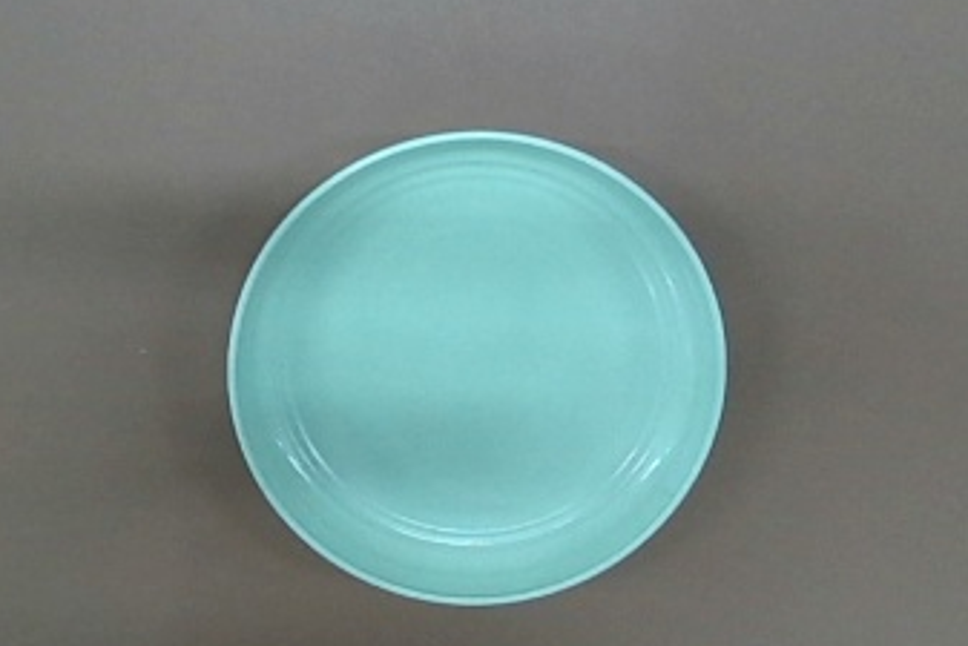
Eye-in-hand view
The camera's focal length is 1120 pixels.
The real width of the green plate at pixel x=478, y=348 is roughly twenty centimetres.
